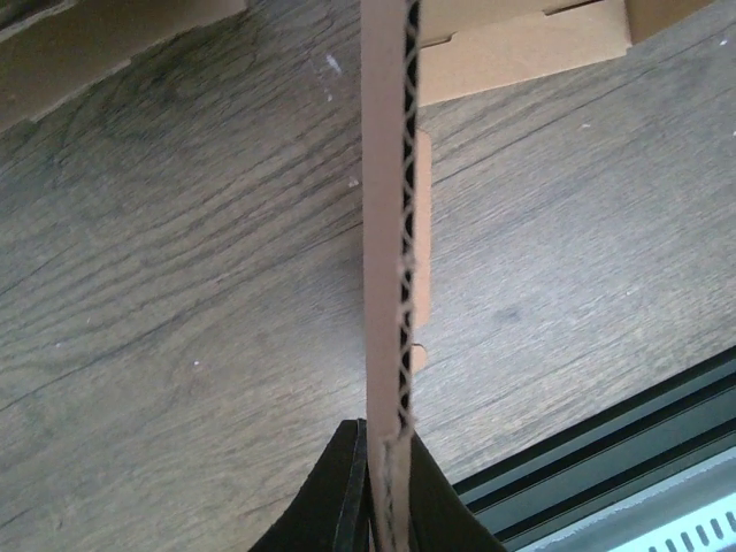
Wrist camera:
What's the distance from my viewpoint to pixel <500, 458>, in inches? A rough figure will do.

Estimated at 12 in.

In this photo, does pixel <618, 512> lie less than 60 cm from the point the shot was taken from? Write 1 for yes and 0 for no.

1

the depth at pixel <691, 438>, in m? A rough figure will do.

Looks like 0.29 m.

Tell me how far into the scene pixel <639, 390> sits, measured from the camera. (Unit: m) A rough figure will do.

Maybe 0.28 m.

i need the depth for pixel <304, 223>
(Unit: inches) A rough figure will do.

I'd estimate 10 in.

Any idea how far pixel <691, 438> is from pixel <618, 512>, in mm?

Around 68 mm, point to point.

